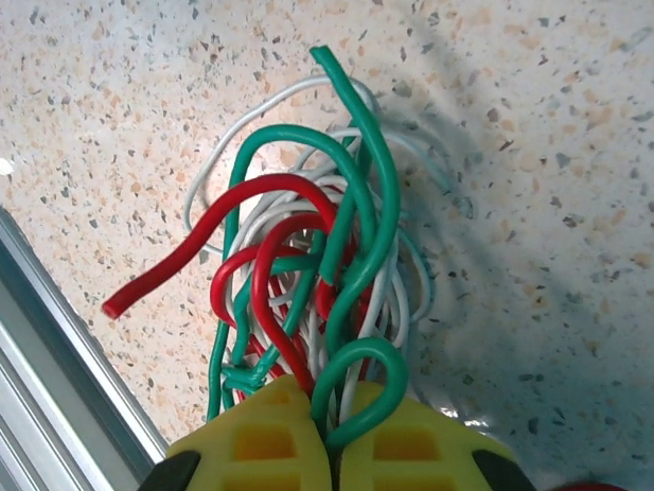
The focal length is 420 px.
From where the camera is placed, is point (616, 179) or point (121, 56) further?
point (121, 56)

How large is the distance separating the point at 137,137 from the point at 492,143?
0.335 feet

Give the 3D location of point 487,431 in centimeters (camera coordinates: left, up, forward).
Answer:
(-3.8, -4.4, 9.7)

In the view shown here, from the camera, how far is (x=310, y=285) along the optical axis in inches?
3.53

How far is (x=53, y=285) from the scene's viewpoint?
0.555ft

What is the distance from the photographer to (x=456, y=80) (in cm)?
8.8

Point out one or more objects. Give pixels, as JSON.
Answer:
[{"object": "cables", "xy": [307, 267]}]

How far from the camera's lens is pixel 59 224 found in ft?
0.489

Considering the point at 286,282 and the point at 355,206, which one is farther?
the point at 286,282

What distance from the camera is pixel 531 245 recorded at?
0.287 feet

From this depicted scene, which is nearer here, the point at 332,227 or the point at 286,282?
the point at 332,227

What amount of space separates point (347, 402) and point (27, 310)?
0.170 m

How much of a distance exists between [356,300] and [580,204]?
0.049 meters

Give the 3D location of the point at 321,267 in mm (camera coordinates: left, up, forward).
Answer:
(1, -4, 81)

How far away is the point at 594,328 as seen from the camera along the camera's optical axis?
0.085 m

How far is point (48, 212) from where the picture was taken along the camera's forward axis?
0.151 meters

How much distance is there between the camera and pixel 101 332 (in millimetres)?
149
